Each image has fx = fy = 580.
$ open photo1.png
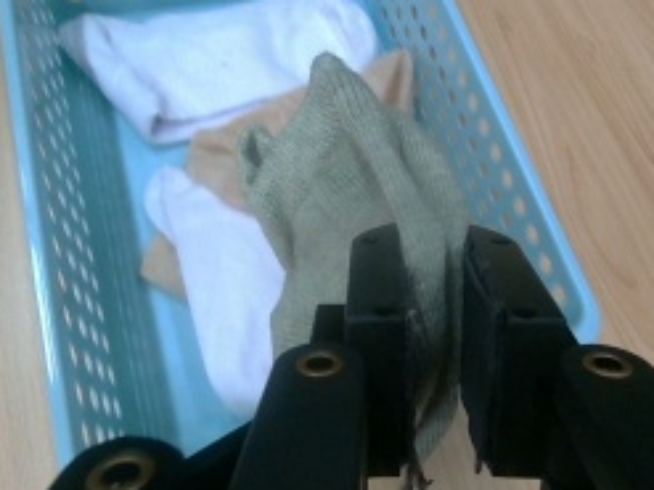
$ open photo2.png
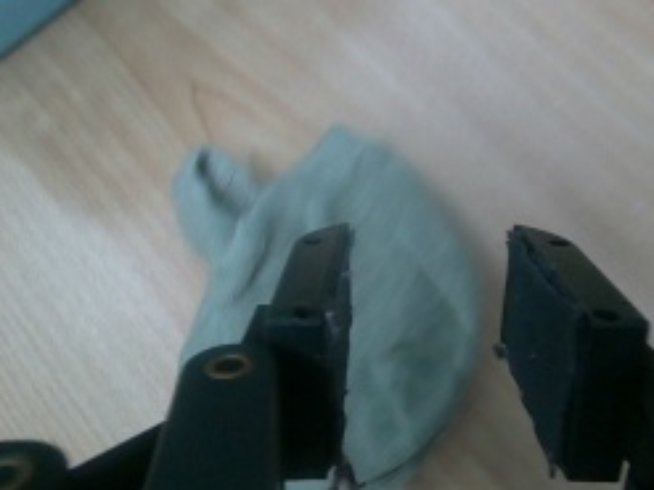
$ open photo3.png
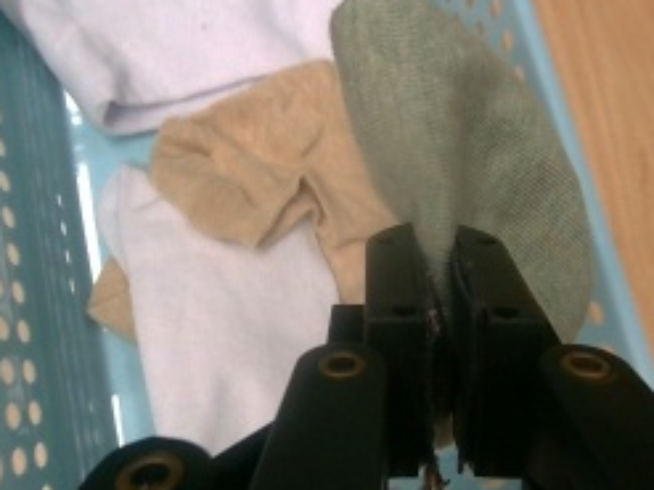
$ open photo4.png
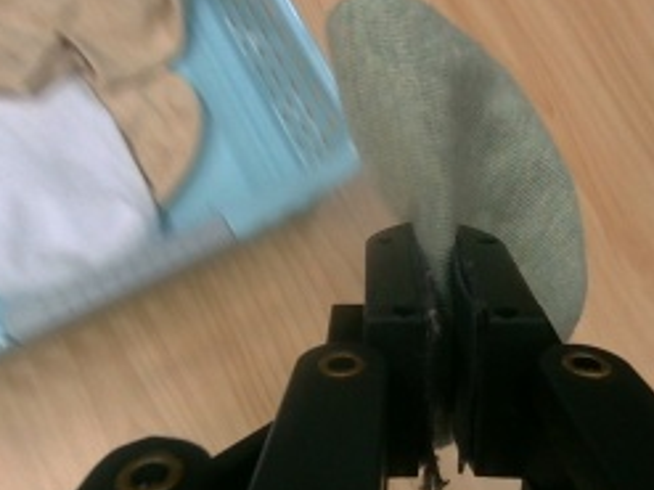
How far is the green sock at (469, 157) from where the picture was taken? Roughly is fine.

13 cm

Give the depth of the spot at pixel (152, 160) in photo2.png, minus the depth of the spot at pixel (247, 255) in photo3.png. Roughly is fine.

-6 cm

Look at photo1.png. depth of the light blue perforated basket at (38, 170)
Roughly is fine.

24 cm

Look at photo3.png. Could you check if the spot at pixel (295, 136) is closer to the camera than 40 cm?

Yes

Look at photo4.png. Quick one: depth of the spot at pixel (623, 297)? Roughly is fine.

32 cm

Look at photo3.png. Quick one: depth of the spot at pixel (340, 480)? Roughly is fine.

5 cm

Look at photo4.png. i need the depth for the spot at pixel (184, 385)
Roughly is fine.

28 cm

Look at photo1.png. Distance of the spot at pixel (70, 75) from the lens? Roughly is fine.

34 cm

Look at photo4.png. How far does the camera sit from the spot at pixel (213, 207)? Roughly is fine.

30 cm

